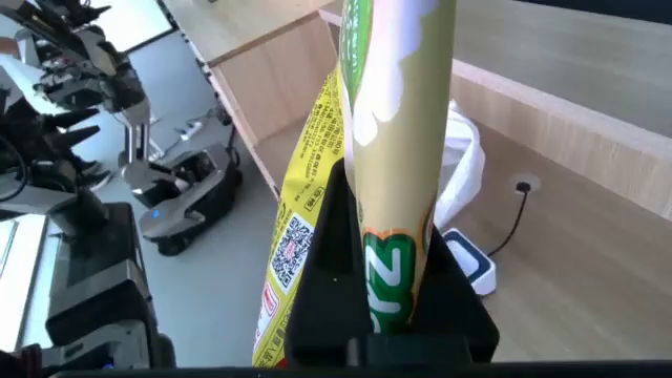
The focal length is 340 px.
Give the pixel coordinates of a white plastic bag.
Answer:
(462, 168)

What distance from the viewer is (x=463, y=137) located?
63.4 cm

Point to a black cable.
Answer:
(516,222)

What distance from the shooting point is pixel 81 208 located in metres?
0.71

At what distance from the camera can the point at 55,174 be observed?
645 millimetres

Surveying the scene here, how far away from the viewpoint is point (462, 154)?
2.200ft

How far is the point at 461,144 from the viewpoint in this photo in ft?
2.15

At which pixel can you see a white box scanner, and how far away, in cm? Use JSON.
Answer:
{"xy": [473, 268], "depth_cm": 53.8}

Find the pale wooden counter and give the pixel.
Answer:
(599, 240)
